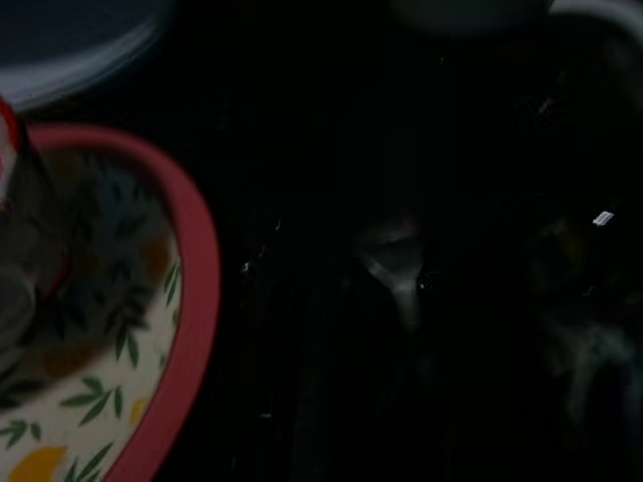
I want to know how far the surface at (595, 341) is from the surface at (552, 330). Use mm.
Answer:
16 mm
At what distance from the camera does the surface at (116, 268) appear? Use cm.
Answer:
16.9 cm
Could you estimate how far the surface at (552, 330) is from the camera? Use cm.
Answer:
15.6 cm
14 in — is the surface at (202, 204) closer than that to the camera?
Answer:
yep
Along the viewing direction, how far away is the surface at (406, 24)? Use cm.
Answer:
27.8 cm
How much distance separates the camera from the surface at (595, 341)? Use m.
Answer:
0.154 m
